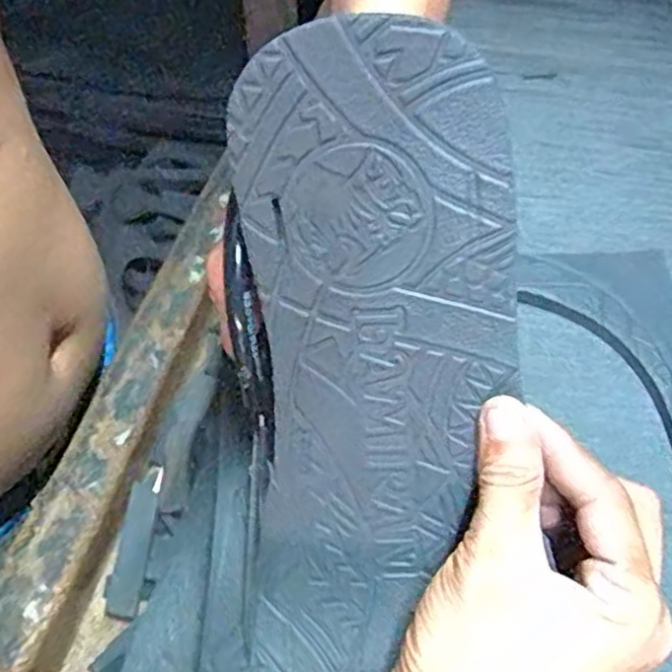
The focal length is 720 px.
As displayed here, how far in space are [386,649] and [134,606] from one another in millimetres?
160

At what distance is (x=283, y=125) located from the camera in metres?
0.229

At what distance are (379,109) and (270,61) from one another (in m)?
0.036

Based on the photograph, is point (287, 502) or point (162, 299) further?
point (162, 299)

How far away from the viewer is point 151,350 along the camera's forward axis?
0.448 meters

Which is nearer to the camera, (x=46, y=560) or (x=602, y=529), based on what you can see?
(x=602, y=529)

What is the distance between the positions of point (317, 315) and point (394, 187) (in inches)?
2.07

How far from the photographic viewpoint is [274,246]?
0.806 ft

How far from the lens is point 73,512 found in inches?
14.85

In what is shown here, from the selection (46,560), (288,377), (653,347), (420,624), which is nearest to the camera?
(420,624)

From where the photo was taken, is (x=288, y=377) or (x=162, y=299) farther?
(x=162, y=299)

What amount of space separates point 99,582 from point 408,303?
25.0 cm

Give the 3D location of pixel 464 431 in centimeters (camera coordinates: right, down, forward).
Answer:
(4.7, 3.5, 25.6)

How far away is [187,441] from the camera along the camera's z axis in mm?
436

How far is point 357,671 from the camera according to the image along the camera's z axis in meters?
0.279

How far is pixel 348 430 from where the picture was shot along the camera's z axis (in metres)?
0.268

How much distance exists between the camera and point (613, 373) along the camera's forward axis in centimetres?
41.2

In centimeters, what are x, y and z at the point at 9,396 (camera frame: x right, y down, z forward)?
(-14.5, 2.7, 32.7)

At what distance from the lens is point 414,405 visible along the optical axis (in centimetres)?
25.8

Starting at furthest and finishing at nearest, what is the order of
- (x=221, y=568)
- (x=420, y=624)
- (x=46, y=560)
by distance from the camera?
1. (x=46, y=560)
2. (x=221, y=568)
3. (x=420, y=624)

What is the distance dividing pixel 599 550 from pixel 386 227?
128mm

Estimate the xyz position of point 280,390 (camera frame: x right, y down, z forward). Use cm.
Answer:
(-2.0, 2.0, 26.9)

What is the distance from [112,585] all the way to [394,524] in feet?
0.618
